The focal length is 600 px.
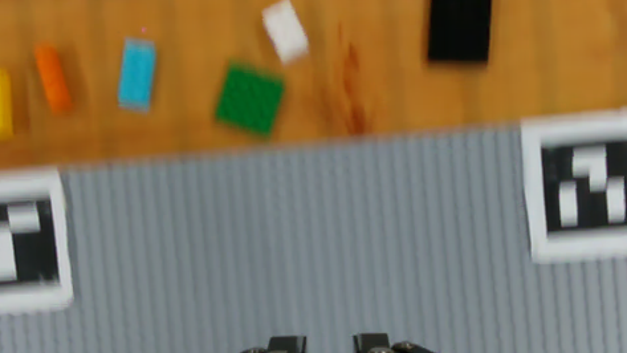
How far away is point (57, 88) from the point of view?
1.073 feet

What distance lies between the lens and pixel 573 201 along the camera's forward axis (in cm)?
31.5

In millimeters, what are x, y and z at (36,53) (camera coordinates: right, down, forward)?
(-147, -65, 327)

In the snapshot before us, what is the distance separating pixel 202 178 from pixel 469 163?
14.5 cm

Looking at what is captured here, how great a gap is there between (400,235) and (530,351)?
3.68 inches

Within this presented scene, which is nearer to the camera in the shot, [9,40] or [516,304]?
[516,304]

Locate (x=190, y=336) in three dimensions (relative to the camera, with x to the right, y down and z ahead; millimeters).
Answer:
(-68, 88, 330)

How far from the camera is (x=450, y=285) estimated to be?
32.1 cm

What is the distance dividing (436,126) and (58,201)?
210mm

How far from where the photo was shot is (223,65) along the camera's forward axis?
12.98 inches

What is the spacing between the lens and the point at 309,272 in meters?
0.326

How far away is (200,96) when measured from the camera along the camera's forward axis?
1.085 ft

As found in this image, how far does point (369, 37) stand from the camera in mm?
324

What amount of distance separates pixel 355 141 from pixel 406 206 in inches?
1.75

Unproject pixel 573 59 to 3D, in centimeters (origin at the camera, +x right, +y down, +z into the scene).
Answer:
(13.8, -6.2, 31.6)

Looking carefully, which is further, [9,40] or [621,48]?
[9,40]

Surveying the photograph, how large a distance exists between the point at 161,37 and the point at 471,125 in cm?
17.5

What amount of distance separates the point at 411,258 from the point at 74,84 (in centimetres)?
20.7

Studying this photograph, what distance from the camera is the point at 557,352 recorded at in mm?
317

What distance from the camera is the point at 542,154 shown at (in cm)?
31.6

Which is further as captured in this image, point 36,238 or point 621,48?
point 36,238
